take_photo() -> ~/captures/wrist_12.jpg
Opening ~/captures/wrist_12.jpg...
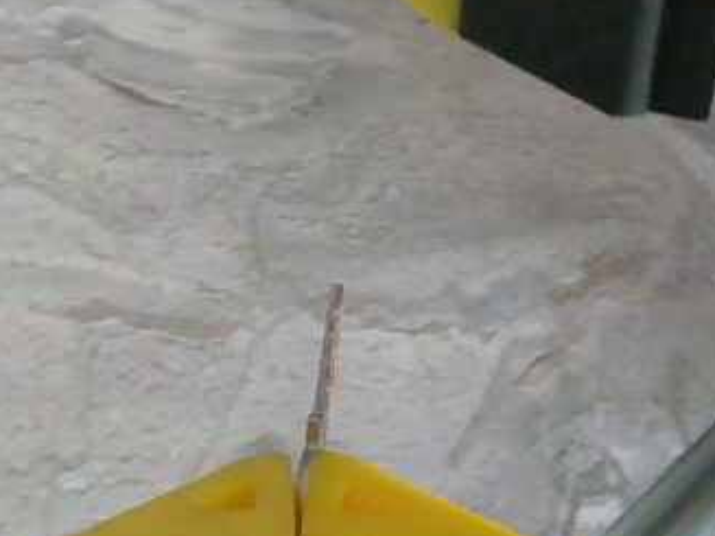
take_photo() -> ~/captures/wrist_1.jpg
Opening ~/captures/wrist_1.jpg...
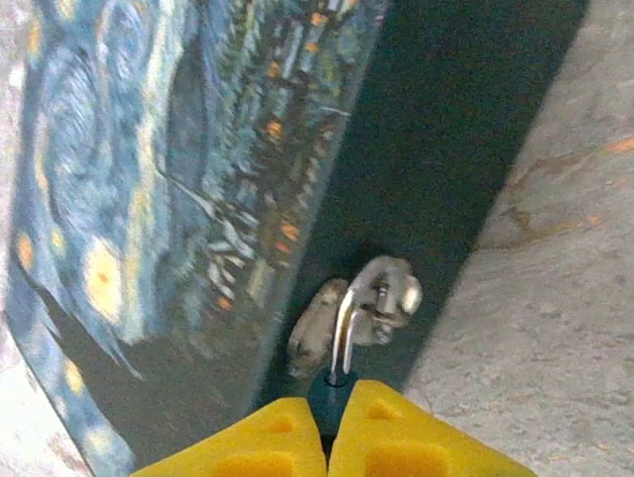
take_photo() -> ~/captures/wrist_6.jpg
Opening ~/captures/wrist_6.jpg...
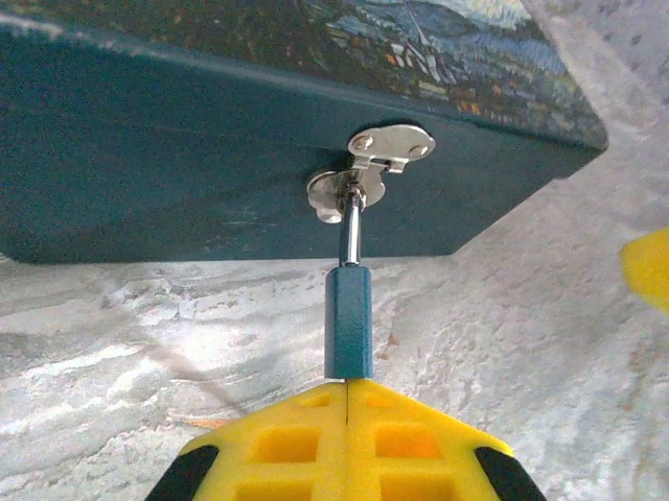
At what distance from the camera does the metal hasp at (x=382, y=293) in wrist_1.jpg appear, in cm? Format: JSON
{"estimate_cm": 10.2}
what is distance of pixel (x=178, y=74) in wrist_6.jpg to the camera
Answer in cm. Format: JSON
{"estimate_cm": 6.3}
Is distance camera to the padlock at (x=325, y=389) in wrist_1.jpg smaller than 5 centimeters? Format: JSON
{"estimate": false}
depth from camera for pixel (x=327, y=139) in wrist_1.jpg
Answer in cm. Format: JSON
{"estimate_cm": 8.2}
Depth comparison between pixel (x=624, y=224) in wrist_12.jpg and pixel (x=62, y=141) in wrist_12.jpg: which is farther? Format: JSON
{"estimate": "pixel (x=624, y=224) in wrist_12.jpg"}
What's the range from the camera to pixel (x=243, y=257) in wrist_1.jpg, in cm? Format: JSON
{"estimate_cm": 9.6}
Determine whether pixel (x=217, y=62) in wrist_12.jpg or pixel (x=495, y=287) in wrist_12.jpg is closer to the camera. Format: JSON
{"estimate": "pixel (x=217, y=62) in wrist_12.jpg"}
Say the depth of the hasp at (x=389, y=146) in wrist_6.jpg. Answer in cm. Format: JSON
{"estimate_cm": 9.4}
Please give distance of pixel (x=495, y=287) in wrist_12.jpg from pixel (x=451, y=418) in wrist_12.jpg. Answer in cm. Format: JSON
{"estimate_cm": 5.1}
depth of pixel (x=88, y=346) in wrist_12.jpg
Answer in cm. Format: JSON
{"estimate_cm": 19.1}
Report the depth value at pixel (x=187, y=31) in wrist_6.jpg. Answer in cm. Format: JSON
{"estimate_cm": 6.4}
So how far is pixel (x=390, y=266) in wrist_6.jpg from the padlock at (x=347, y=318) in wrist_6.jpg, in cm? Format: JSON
{"estimate_cm": 7.6}
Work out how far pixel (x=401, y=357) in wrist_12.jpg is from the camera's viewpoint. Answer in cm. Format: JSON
{"estimate_cm": 26.4}
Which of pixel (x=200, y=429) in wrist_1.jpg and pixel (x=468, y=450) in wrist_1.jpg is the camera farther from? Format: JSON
{"estimate": "pixel (x=200, y=429) in wrist_1.jpg"}
